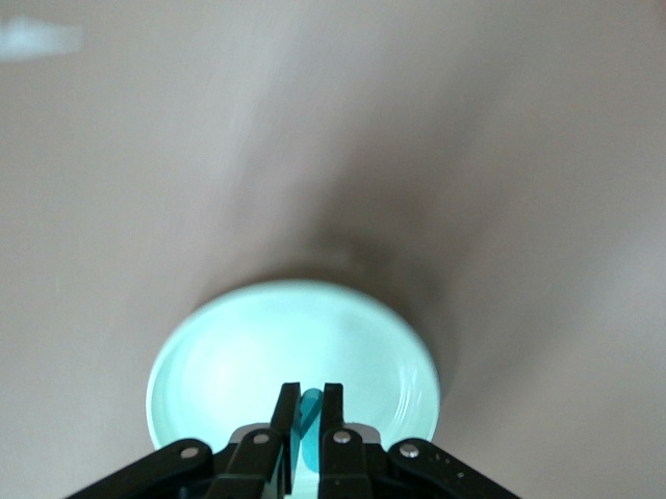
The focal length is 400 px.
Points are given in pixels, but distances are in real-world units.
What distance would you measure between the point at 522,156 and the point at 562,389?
0.609 feet

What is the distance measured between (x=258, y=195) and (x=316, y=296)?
7.3cm

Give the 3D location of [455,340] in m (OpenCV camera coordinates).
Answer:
(0.086, 0.062, 0.290)

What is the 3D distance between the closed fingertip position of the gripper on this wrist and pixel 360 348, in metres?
0.120

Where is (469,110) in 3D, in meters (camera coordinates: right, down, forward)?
(0.080, -0.085, 0.239)

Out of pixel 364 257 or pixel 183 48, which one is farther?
pixel 364 257

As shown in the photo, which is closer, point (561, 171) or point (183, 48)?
point (183, 48)

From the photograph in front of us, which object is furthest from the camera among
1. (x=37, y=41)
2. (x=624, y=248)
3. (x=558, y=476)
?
(x=558, y=476)

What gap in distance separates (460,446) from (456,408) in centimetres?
3.9

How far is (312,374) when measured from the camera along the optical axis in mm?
287

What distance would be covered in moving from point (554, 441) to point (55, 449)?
0.391m

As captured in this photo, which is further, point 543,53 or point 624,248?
point 624,248

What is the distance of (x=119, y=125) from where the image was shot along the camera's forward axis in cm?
23.1

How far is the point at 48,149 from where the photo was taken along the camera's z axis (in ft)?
0.765

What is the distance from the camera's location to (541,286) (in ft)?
0.917

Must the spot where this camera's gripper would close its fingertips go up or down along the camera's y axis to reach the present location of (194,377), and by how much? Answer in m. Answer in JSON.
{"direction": "down", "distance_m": 0.025}

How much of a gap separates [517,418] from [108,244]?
32.4 centimetres

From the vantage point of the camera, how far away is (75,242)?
0.827 ft

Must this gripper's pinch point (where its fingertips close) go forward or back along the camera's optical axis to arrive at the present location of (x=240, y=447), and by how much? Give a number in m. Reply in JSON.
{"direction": "back", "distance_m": 0.051}

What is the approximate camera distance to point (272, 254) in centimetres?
26.2

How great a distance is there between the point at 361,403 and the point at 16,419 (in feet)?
0.829

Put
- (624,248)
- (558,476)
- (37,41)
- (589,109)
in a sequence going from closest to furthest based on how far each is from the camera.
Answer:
(37,41), (589,109), (624,248), (558,476)

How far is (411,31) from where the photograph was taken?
0.733ft

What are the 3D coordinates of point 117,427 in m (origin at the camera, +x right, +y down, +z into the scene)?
(-0.165, 0.131, 0.300)

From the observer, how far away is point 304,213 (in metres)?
0.254

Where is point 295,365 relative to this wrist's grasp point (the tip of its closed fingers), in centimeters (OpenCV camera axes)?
(-1.9, 1.6, 12.0)

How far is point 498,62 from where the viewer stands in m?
0.231
